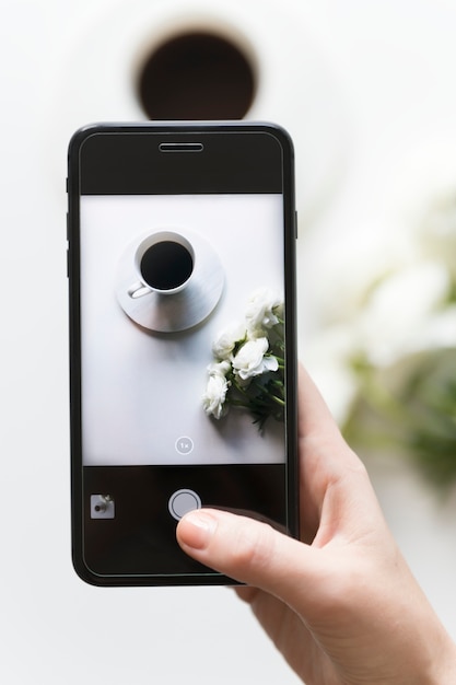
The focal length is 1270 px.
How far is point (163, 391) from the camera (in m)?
0.437
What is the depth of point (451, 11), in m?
0.545
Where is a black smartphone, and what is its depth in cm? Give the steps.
Location: (179, 339)
Opposite edges: (166, 582), (193, 123)
Apparent span = √((193 − 166)² + (582 − 123)²) = 460 px
Real span ≈ 15.8 cm
Distance from the camera = focal length × real span / apparent span = 1270 × 15.8 / 460 = 43.6 cm
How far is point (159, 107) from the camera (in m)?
0.516
